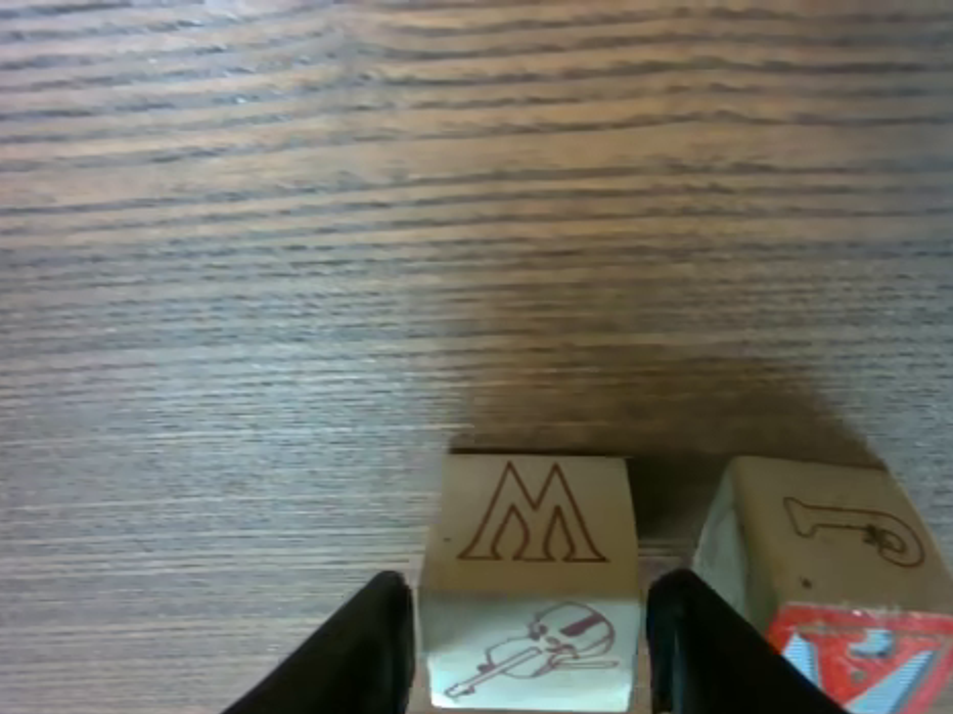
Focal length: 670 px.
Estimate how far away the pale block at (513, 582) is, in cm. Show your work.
Actual size ≈ 2.9 cm
Endpoints: (422, 580), (639, 585)
Size in the image = √((639 − 422)² + (585 − 580)²) = 217 px
Depth = focal length × actual size ÷ size in the image = 670 × 2.9 ÷ 217 = 9.0 cm
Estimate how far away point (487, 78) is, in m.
0.08
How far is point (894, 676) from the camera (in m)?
0.09
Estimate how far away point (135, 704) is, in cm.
15.7
